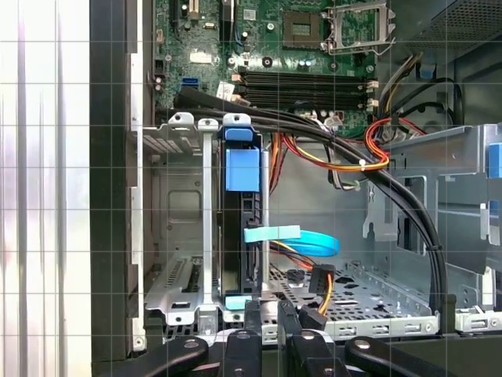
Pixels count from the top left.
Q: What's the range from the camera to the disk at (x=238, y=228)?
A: 20.0 centimetres
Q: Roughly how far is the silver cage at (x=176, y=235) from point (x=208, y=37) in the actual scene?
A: 21.6 centimetres
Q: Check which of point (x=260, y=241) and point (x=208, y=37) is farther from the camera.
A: point (x=208, y=37)
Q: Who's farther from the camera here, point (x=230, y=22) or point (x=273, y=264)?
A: point (x=273, y=264)
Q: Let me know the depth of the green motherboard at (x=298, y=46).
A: 33.8 centimetres
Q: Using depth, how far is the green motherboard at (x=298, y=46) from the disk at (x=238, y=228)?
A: 23.7 centimetres
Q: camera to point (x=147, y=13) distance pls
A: 29.4 centimetres
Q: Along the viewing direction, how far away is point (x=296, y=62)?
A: 34.1 centimetres
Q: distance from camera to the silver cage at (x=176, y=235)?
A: 34.1 centimetres
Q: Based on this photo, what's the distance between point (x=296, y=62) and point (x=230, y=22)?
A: 9.9 centimetres
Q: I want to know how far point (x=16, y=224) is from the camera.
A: 32.6 centimetres
